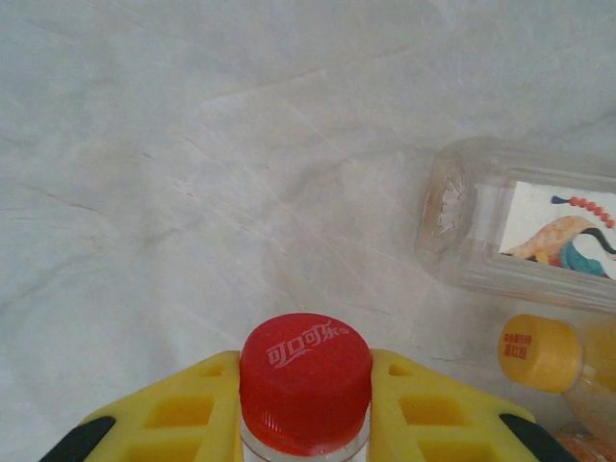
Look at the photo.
Prompt: between the surface at (x=48, y=91) and the red-capped bottle at pixel (x=305, y=361) which is further from camera
Response: The surface at (x=48, y=91).

Prompt: How far away from the viewer does the surface at (x=580, y=318) sit (inches)?
Response: 7.4 inches.

Prompt: Of the surface at (x=500, y=406) and the surface at (x=290, y=25), which is a longer way from the camera?
Response: The surface at (x=290, y=25).

Prompt: At what distance from the camera does the surface at (x=205, y=98) appear (inches)?
Response: 7.2 inches.

Prompt: i need the depth for the surface at (x=141, y=171)
Use inches.
Response: 7.4 inches.

Prompt: What depth does the camera see the surface at (x=298, y=69) at (inches)?
Response: 7.1 inches.

Prompt: Estimate, in the real 3D scene, the distance from the red-capped bottle at pixel (x=305, y=361) to the surface at (x=141, y=171). Use inches.
Response: 5.8 inches.

Prompt: Not the pixel distance, the real one: how far is the surface at (x=298, y=69) from the surface at (x=48, y=91) (inches)?
Response: 4.9 inches.

